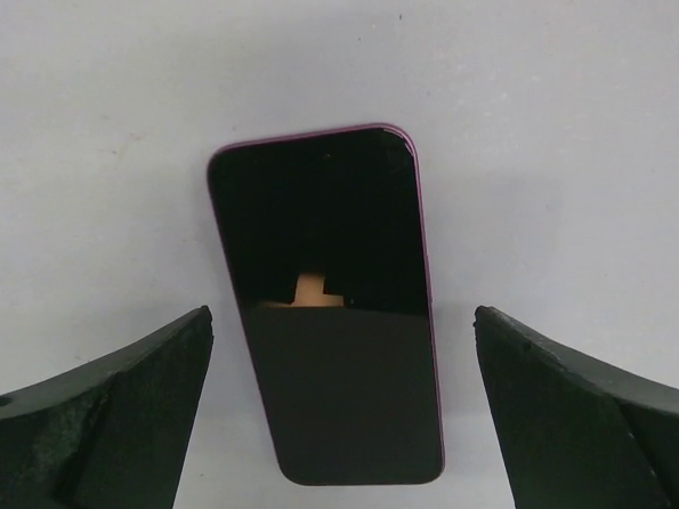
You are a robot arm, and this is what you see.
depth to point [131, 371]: 3.6 inches
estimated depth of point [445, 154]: 5.9 inches
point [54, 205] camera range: 6.8 inches
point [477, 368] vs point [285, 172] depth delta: 1.0 inches
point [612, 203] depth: 5.8 inches
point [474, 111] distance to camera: 5.7 inches
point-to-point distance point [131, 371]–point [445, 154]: 4.4 inches
